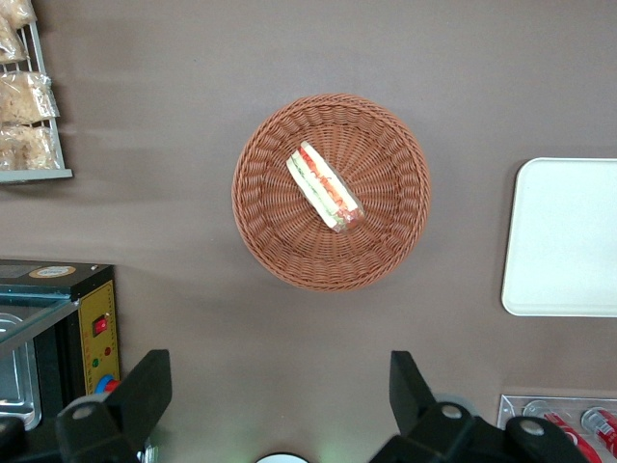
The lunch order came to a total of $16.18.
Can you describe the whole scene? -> A wrapped sandwich lies in a round woven basket on a grey surface, with a pale rectangular tray to the right. On the left are a rack of wrapped food packages and a black appliance with a colourful control panel. Red cans sit in a clear container at the lower right, and black gripper parts reach in from the bottom edge.
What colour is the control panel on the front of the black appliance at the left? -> The control panel is yellow.
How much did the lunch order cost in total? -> $16.18
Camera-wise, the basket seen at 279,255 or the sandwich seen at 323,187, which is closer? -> the sandwich
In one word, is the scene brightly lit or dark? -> Bright
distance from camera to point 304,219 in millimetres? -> 605mm
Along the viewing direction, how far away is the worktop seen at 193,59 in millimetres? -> 569mm
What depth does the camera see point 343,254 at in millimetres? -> 614mm
